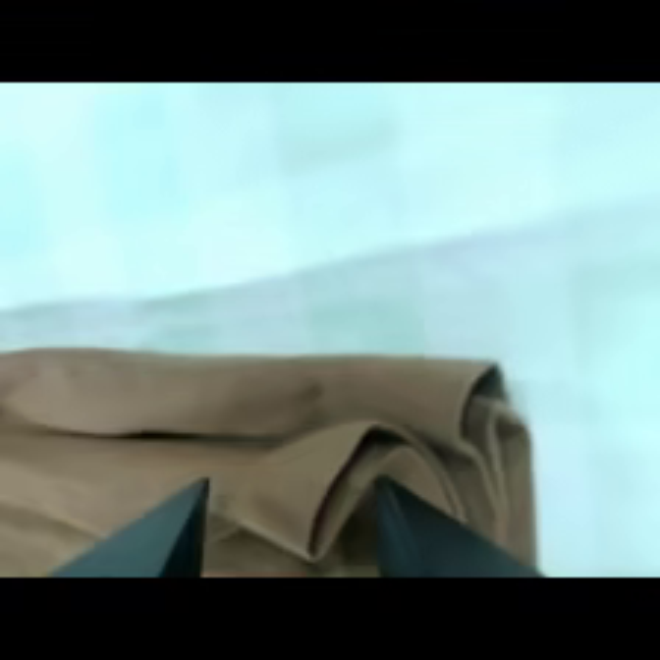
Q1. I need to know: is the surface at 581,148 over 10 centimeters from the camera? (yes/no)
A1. yes

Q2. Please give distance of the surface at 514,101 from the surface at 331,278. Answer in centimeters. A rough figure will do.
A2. About 8 centimeters, straight-line.

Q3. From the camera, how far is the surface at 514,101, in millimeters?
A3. 176 millimeters.

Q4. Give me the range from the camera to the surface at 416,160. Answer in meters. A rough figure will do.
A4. 0.19 meters, roughly.

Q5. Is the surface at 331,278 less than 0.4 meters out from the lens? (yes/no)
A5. yes

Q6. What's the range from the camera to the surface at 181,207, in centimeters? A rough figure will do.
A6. Depth: 25 centimeters.

